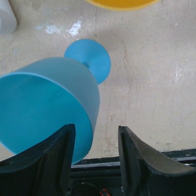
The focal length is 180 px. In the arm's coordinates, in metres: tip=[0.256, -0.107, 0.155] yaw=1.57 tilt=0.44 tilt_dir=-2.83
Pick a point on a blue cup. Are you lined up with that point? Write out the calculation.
Blue cup: at (40, 106)
Where the gripper would land: (112, 77)
Offset right in the image ≈ -0.060 m
Offset up in the image ≈ 0.005 m (as if seen from straight overhead; perspective puts the point's pixel below the landing spot)
Image right, in the arm's axes = (cos(yaw), sin(yaw)) = (cos(1.57), sin(1.57)) = (0.001, 1.000)
Image up, in the arm's axes = (-sin(yaw), cos(yaw)) = (-1.000, 0.001)
Move = offset right × image right + offset up × image up = -0.060 × (0.001, 1.000) + 0.005 × (-1.000, 0.001) = (-0.005, -0.060) m
New position = tip + move = (0.256, -0.107) + (-0.005, -0.060) = (0.251, -0.167) m
Length of the move = √((-0.005)² + (-0.060)²) = 0.060 m
Lined up (within 0.02 m)? 0.060 ≥ 0.02, so no
